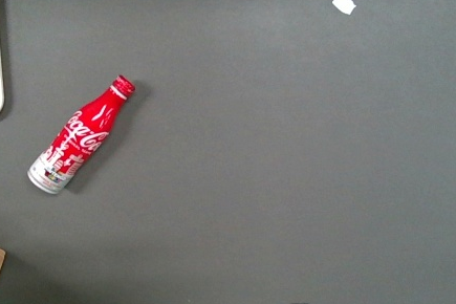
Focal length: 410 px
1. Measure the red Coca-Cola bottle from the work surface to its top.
Around 5.6 cm
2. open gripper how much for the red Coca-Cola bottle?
Around 4.9 cm
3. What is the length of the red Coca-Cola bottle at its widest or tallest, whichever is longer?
Around 18.8 cm
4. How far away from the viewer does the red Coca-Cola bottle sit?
Around 51.9 cm
